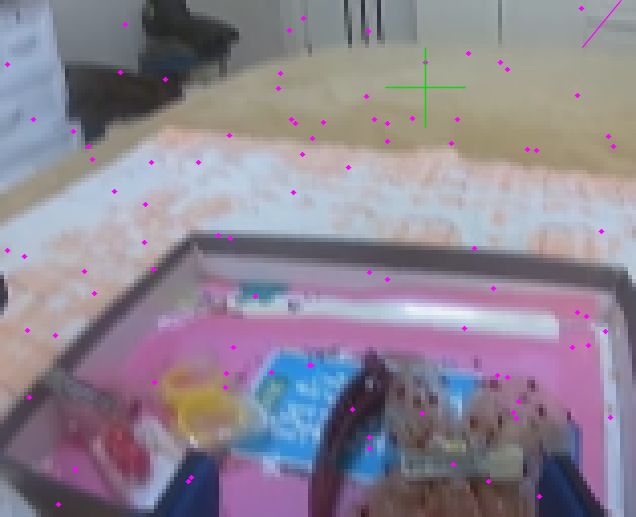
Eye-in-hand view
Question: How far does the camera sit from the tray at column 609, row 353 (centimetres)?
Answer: 30.1 centimeters

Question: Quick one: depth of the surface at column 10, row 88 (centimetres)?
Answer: 142.6 centimeters

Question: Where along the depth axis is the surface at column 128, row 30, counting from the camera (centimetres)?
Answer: 226.5 centimeters

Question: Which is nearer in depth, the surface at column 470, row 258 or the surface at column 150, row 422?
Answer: the surface at column 150, row 422

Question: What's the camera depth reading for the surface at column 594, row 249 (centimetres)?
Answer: 39.9 centimeters

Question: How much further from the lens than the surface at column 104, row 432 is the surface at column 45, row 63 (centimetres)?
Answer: 124.5 centimeters

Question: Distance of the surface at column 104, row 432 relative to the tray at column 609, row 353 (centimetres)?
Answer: 28.7 centimeters

